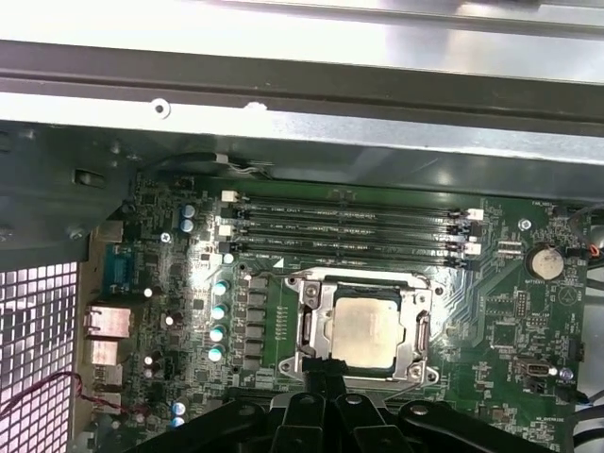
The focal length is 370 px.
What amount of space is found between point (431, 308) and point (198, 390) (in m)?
0.162

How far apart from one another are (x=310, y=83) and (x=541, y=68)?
26.3cm

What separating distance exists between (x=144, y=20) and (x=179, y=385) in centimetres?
25.7

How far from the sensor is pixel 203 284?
243 mm

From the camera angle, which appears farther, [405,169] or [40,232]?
[405,169]

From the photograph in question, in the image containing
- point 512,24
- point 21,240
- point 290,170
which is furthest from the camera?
point 512,24

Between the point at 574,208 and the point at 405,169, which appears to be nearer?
the point at 405,169

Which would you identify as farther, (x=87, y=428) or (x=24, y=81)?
(x=87, y=428)

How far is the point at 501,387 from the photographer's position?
9.63 inches

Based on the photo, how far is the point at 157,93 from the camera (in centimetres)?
9.0

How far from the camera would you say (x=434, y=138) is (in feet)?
0.297

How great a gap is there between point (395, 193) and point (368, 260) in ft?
0.151

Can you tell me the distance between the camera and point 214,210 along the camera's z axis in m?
0.242

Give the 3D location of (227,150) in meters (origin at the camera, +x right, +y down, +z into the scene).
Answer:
(-0.037, -0.040, 0.187)

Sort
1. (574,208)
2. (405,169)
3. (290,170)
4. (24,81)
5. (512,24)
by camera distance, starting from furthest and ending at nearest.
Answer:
(512,24)
(574,208)
(290,170)
(405,169)
(24,81)

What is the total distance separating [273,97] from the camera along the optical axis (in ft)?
0.295

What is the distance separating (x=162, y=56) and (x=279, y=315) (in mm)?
183

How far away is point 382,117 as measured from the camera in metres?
0.090

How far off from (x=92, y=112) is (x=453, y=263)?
0.715 ft

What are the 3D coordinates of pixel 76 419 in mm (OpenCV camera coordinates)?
(-129, 108, 211)

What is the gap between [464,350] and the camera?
24.4cm

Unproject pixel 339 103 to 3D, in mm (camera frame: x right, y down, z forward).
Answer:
(9, -31, 90)

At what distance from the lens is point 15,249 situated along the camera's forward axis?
0.517 ft
